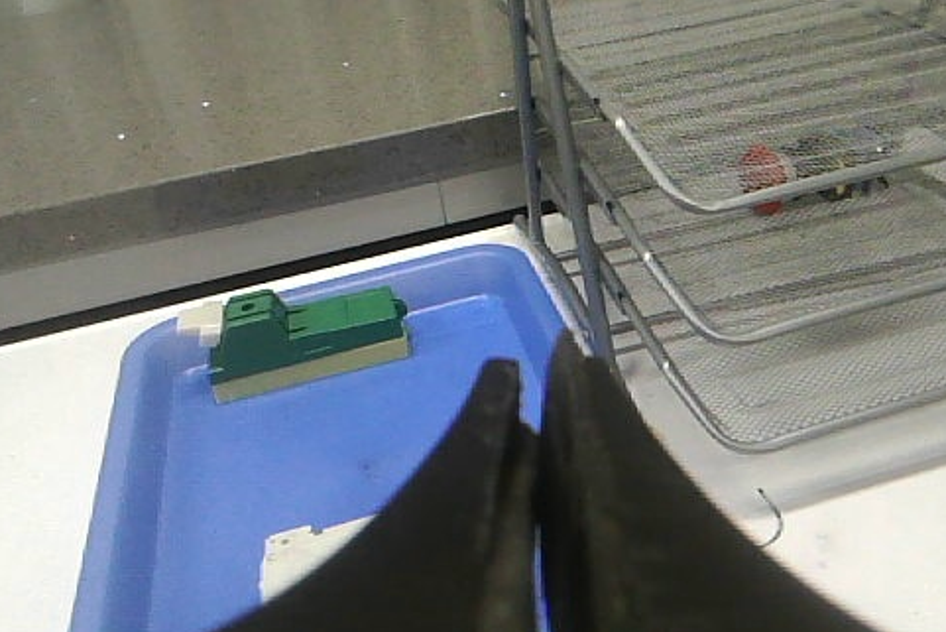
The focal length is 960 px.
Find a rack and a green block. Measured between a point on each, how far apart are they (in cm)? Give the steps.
Rack: at (832, 150), depth ≈ 45.4 cm
Green block: at (274, 347), depth ≈ 58.5 cm
Gap across the image ≈ 31.9 cm
Depth gap = 58.5 - 45.4 = 13.1 cm
Total distance = √(gap across the image² + depth gap²) = √(31.9² + 13.1²) = 34.5 cm
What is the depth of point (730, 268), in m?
0.63
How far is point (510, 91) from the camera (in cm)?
75.3
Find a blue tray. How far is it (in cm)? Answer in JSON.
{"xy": [203, 477], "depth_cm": 53.3}
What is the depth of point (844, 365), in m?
0.55
